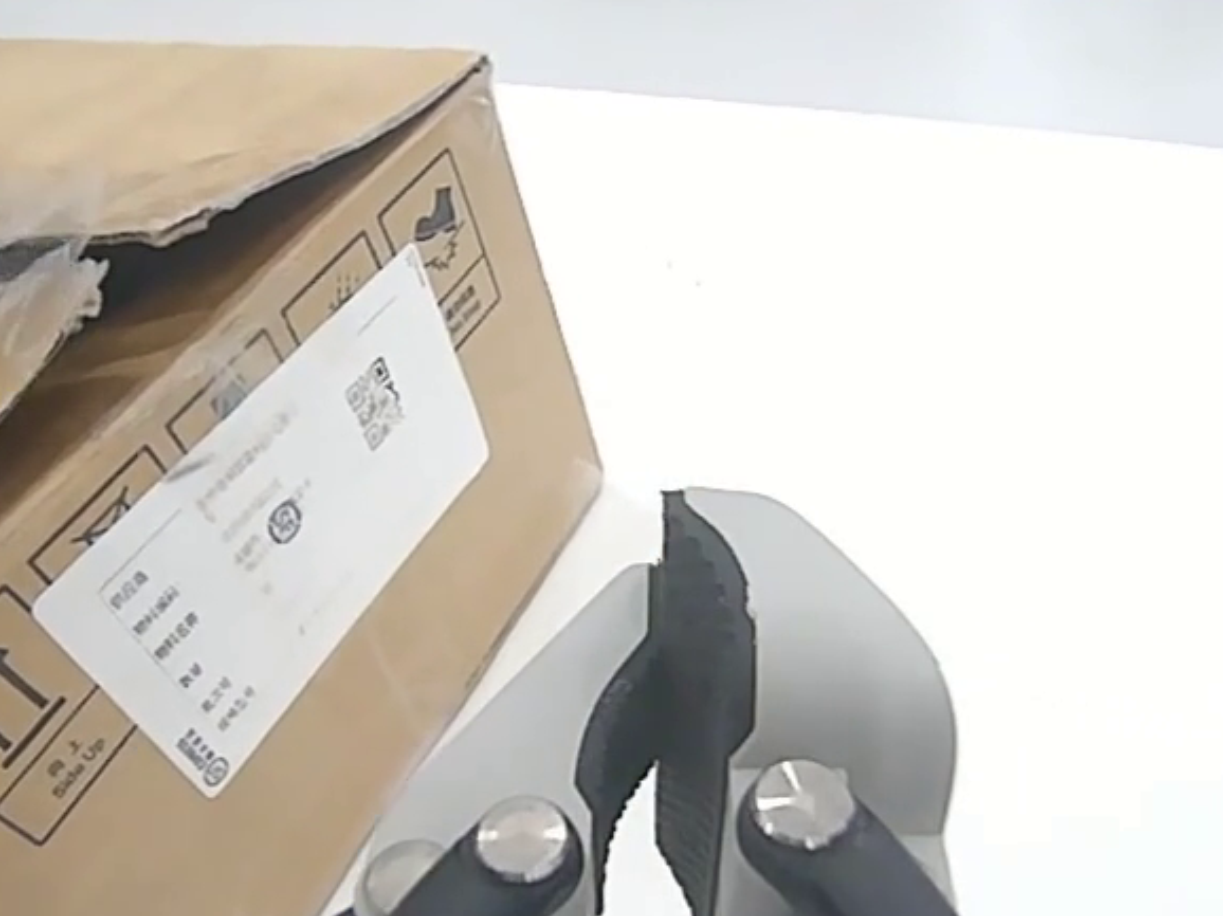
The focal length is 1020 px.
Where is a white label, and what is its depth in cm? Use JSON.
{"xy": [274, 491], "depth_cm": 24.4}
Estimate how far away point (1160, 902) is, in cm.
26.6
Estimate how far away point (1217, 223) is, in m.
0.429
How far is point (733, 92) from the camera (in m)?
1.797
